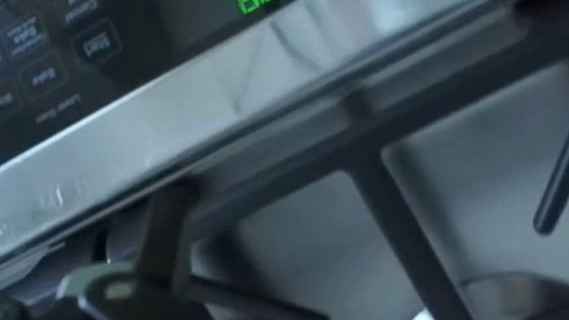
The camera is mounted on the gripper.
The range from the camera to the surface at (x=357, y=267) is 30.1 cm.
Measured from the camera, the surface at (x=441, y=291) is 27.4 cm away.
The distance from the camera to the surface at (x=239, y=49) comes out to 26.6 cm.
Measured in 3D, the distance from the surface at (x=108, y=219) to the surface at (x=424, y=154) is 12.6 cm.
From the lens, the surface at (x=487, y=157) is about 28.0 cm away.
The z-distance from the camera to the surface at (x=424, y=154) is 28.2 cm.
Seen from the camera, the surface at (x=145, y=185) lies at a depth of 28.0 cm.
